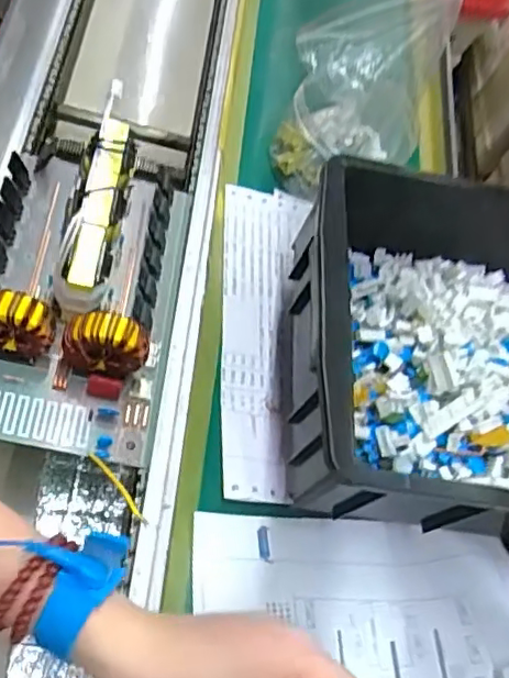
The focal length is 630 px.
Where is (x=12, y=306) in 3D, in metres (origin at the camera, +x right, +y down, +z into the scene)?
(-0.143, -0.018, 0.350)

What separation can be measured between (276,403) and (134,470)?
0.104 metres

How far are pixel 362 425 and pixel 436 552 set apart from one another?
3.40 inches

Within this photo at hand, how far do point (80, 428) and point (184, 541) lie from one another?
95 millimetres

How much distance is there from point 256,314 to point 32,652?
0.912 feet

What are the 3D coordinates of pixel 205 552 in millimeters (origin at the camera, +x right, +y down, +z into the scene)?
(-31, 125, 355)

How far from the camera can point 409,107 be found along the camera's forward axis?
0.532 meters

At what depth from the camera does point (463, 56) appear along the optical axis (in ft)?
2.584

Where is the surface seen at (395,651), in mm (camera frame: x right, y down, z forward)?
(79, 185, 373)

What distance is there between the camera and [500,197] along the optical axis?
1.429 feet

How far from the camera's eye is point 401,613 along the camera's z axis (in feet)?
1.256

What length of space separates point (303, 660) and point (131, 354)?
192mm

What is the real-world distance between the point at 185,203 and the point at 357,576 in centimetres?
29.2

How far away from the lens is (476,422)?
1.351 feet

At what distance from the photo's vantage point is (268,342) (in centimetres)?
44.2

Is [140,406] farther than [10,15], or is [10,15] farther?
[10,15]

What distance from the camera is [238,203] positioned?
0.483 metres

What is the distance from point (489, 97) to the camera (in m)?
0.754

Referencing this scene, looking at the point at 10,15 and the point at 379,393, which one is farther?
the point at 10,15

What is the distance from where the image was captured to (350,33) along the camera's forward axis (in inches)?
18.63
